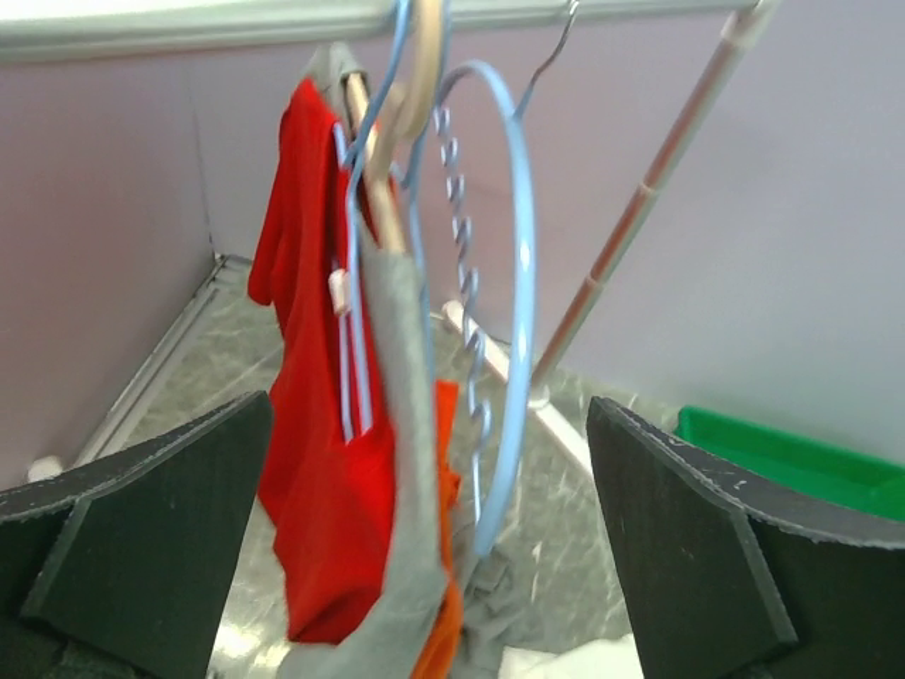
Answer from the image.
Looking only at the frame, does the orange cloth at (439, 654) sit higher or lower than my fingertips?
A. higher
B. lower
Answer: B. lower
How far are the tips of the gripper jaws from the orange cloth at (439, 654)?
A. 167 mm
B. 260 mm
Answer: B. 260 mm
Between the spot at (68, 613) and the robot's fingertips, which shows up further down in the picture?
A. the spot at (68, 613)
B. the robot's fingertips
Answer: A. the spot at (68, 613)
